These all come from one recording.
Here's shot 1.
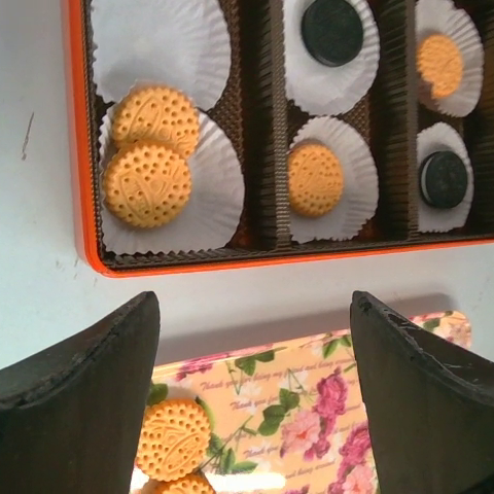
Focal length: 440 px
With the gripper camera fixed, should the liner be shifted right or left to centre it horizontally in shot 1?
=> left
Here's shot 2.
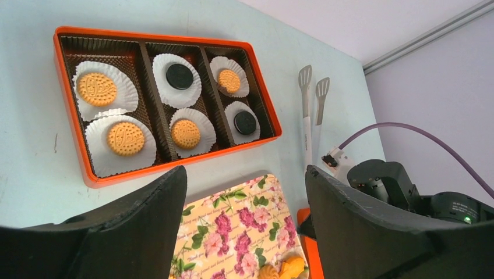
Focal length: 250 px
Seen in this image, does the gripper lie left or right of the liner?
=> right
